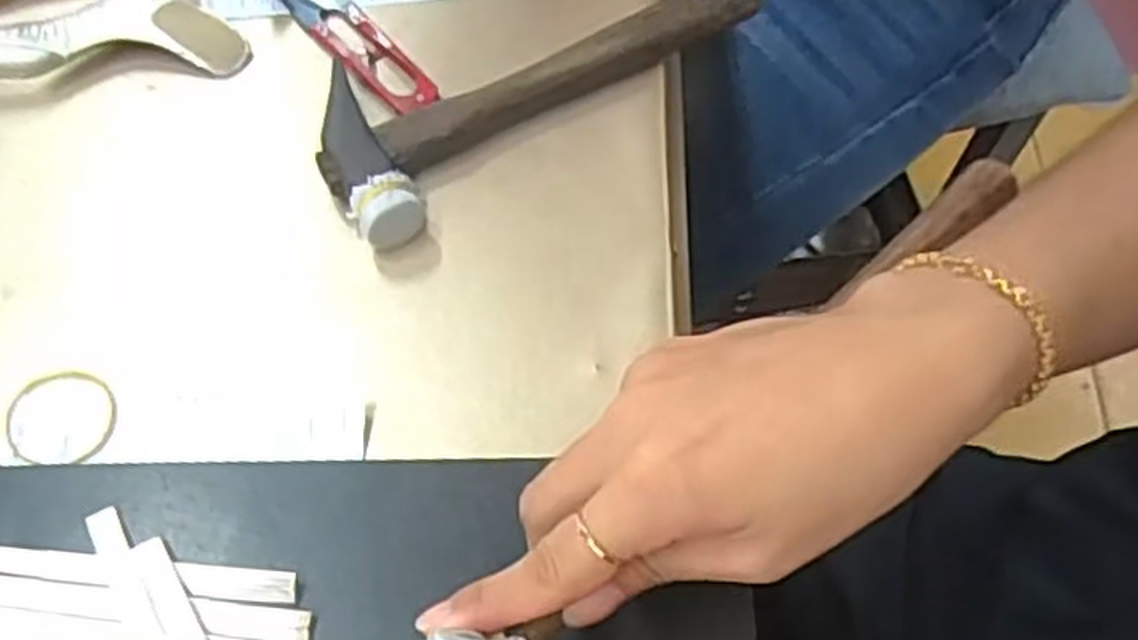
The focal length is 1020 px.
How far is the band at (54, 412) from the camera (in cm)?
40.9
